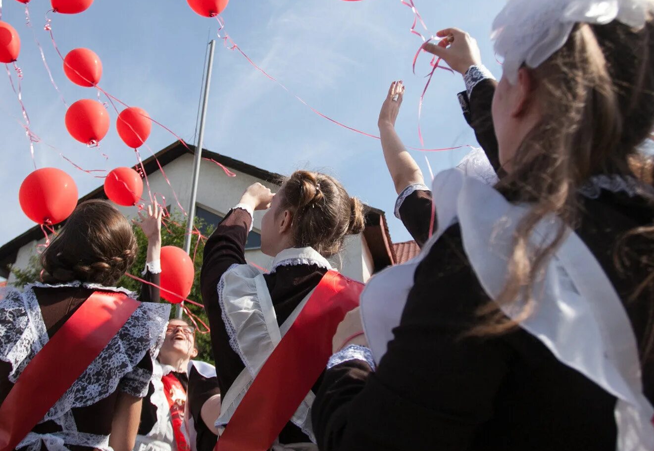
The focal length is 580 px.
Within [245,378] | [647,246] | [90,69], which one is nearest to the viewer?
[647,246]

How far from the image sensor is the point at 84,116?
4.93 metres

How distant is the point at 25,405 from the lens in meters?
1.92

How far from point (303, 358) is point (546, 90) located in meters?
1.03

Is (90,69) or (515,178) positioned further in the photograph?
(90,69)

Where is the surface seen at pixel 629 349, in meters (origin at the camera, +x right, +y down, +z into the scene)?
(0.37, 0.15, 0.76)

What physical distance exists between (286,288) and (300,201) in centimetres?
35

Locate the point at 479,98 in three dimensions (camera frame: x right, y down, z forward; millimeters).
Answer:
(370, -310, 1411)

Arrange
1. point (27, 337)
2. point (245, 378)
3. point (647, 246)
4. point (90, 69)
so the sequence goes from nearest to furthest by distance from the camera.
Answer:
point (647, 246)
point (245, 378)
point (27, 337)
point (90, 69)

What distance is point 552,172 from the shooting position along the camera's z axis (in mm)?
797

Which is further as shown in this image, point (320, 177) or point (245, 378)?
point (320, 177)

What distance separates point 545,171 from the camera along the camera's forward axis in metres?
0.81

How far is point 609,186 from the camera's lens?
2.78 ft

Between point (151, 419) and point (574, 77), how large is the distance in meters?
2.93

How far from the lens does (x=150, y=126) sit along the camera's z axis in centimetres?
542

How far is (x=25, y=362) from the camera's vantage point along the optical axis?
6.53 feet

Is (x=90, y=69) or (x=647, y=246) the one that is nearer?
(x=647, y=246)

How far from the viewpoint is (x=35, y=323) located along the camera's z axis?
2.05 m

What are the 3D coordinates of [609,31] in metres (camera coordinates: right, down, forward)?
(0.45, -0.31, 0.93)

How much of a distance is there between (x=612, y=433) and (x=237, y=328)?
3.65ft

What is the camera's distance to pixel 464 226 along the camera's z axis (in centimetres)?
81

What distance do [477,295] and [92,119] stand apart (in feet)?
15.9

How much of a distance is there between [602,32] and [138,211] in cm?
219
